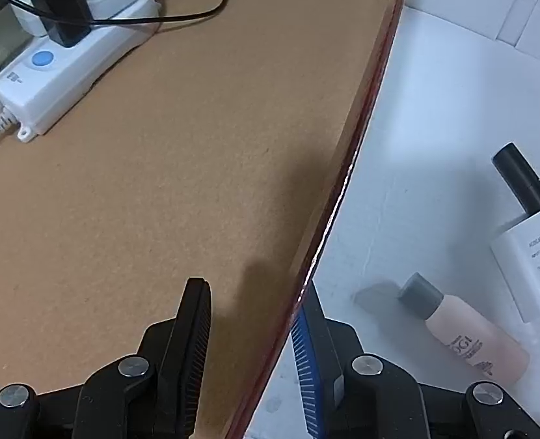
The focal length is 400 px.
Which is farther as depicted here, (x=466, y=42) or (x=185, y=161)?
(x=466, y=42)

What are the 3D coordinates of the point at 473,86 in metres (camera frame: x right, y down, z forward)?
(0.135, -0.085, 0.230)

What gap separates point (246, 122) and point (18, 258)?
0.476ft

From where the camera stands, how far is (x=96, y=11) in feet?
0.673

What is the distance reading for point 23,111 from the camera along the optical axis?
192 millimetres

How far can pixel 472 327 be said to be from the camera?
0.544ft

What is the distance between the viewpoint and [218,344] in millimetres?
169

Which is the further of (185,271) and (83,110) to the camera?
(83,110)

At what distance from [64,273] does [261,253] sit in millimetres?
98

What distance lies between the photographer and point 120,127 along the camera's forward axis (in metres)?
0.215

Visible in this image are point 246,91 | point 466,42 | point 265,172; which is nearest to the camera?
point 265,172

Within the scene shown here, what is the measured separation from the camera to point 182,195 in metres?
0.198

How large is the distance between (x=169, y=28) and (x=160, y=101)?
69 mm

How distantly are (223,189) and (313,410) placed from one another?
0.456ft

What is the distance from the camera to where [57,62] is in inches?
7.96

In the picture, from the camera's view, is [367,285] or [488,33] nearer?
[367,285]

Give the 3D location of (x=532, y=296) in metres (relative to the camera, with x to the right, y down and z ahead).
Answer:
(0.125, 0.039, 0.160)

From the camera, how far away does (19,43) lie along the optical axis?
223 mm

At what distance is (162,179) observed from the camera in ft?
0.661

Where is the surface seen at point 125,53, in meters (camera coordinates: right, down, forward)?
(-0.096, -0.109, 0.238)

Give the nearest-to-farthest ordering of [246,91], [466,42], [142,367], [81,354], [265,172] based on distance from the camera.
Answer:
[142,367]
[81,354]
[265,172]
[246,91]
[466,42]

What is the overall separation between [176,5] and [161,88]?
0.084 metres

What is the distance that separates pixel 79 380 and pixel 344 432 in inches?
5.51
